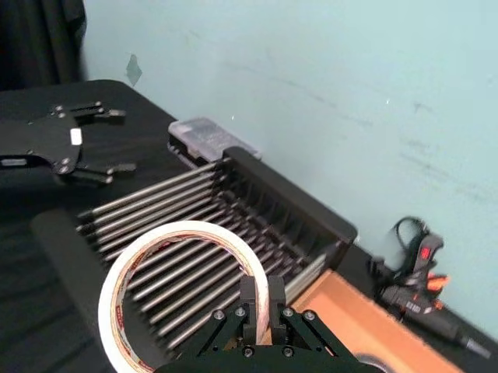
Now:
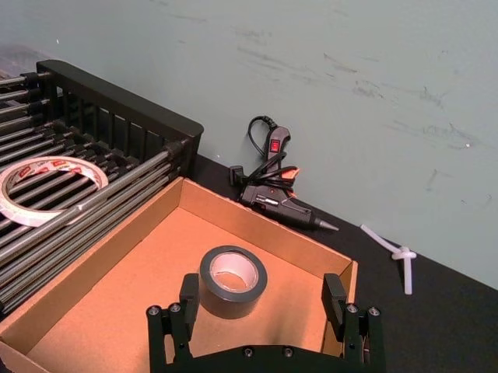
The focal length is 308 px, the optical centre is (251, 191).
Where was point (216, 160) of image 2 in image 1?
[357, 243]
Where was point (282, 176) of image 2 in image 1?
[429, 285]
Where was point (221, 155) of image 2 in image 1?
[361, 236]
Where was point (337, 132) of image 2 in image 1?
out of view
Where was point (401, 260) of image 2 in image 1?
out of view
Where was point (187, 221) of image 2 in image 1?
[328, 310]
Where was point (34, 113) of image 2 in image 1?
[214, 187]
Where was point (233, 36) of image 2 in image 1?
[396, 143]
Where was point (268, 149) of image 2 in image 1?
[416, 253]
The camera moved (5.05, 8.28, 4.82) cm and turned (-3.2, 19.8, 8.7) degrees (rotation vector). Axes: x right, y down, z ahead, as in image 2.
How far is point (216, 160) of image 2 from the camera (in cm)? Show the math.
In image 1: (357, 243)
Lens distortion: small
Without the rotation = (357, 243) rotated by (3.2, -19.8, -8.7) degrees = (252, 215)
Parallax in y = 215 - 160 = 55 px
Pixels from centre = 215 - 191 = 24 px
Depth = (focal length · move down - pixels from centre · move ahead) / parallax = (308 · 8.28 - 24 · 4.82) / 55 = (2550.24 - 115.68) / 55 = 2434.56 / 55 = 44.3 cm
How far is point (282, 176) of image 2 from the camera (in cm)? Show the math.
In image 1: (429, 285)
Lens distortion: small
Without the rotation = (429, 285) rotated by (3.2, -19.8, -8.7) degrees = (314, 239)
Parallax in y = 239 - 176 = 63 px
Pixels from centre = 239 - 191 = 48 px
Depth = (focal length · move down - pixels from centre · move ahead) / parallax = (308 · 8.28 - 48 · 4.82) / 63 = (2550.24 - 231.36) / 63 = 2318.88 / 63 = 36.8 cm
